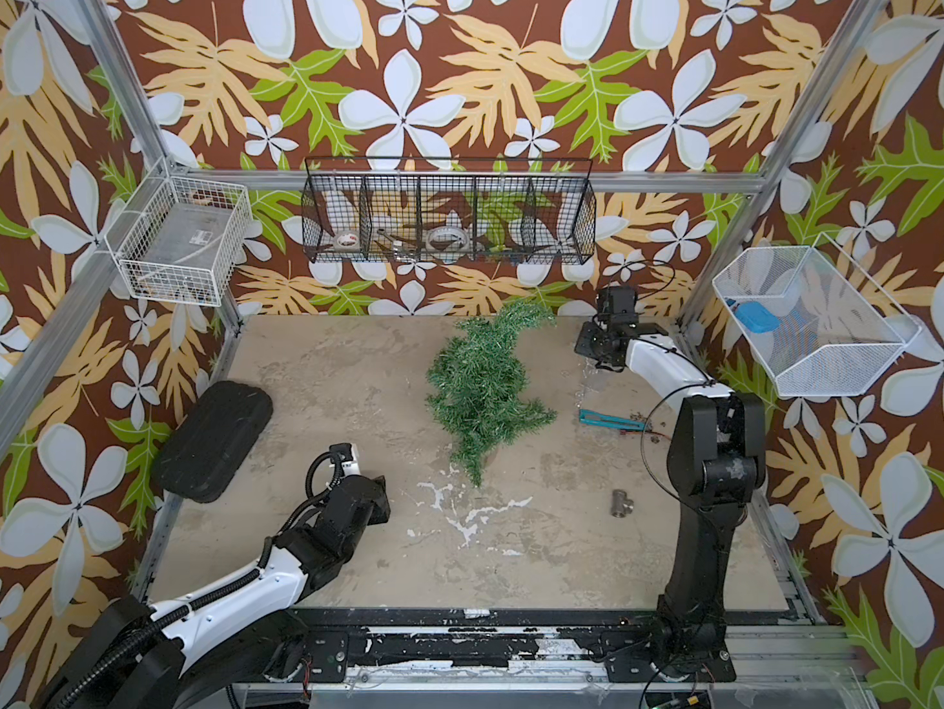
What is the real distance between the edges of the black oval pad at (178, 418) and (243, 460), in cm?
16.4
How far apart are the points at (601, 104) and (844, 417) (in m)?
0.676
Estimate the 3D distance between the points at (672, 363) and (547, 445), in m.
0.388
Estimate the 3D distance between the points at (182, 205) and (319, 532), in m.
0.713
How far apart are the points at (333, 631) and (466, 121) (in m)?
0.926
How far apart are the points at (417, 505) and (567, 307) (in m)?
0.658
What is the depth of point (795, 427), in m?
0.889
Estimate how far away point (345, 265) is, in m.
1.152
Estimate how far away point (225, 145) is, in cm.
91.6
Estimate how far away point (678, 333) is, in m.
1.244
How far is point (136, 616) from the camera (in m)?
0.446
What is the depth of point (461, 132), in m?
0.892
